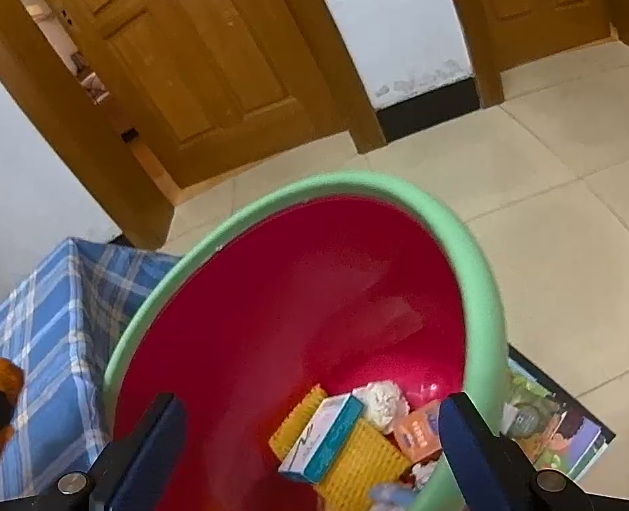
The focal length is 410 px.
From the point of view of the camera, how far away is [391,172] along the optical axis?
1.216 meters

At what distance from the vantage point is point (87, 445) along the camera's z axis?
178 millimetres

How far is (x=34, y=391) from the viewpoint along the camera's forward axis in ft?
0.768

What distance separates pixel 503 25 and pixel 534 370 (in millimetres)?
1424

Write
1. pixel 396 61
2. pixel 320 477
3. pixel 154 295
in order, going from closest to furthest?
pixel 154 295, pixel 320 477, pixel 396 61

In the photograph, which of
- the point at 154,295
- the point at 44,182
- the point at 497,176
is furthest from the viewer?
the point at 44,182

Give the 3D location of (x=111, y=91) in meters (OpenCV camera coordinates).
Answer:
(-0.806, -0.674, 1.423)

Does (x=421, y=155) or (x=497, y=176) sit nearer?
(x=497, y=176)

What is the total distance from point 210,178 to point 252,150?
0.236 metres

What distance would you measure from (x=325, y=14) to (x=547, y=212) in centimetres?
78.8

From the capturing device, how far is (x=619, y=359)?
1.853 feet

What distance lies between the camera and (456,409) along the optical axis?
99 mm

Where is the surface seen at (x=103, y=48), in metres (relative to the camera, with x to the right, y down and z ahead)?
(-0.798, -0.809, 1.289)

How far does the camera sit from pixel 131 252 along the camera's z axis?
489 millimetres

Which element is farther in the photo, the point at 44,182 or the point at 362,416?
the point at 44,182

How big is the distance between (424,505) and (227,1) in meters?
1.449

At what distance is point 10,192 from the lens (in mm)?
1235

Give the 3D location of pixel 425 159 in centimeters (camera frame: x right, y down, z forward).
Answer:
(33.2, -29.2, 118.8)

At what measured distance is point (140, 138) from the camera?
1.653 metres

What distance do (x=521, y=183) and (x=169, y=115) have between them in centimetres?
128.2

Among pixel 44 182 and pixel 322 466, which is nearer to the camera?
pixel 322 466

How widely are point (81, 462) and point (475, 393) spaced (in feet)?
0.631

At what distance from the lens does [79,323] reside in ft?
0.906
